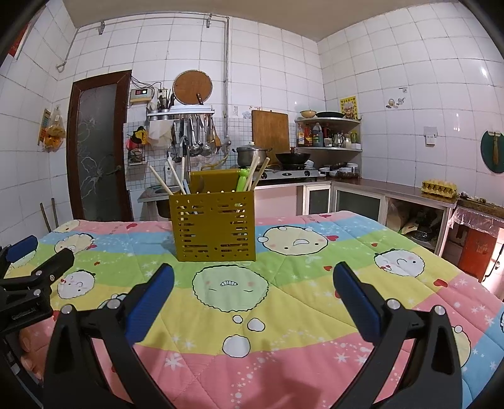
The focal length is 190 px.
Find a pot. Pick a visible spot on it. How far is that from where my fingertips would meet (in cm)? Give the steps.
Where the fingertips would meet: at (254, 260), depth ≈ 12.9 cm
Pot: at (245, 152), depth ≈ 145.0 cm
Forward = object depth - fingertip depth = 145.0 - 12.9 = 132.1 cm
Right of the fingertips ≈ -5.2 cm
Down from the fingertips ≈ -45.0 cm
Straight-line distance = √(forward² + right² + down²) = √(132.1² + (-5.2)² + (-45.0)²) = 139.7 cm
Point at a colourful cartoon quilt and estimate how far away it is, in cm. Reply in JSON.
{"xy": [263, 333], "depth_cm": 17.9}
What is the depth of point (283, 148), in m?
1.960
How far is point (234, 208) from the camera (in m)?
0.328
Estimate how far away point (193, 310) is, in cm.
21.2
